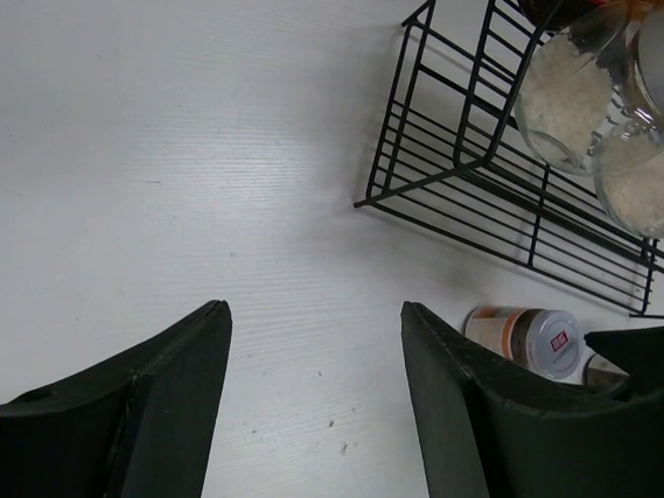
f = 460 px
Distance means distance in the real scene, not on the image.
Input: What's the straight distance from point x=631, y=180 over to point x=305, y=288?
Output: ~26.6 cm
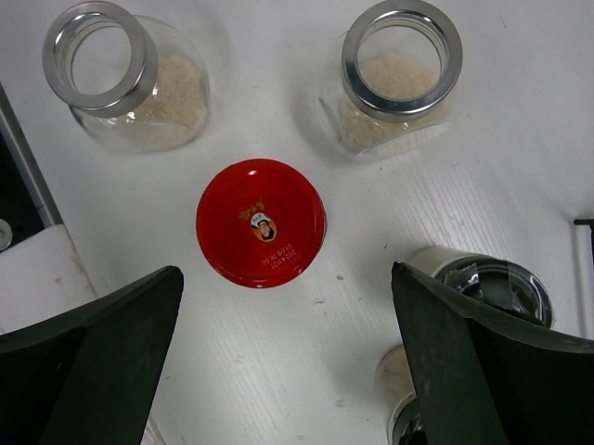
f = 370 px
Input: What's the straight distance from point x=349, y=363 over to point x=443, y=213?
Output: ~15.1 cm
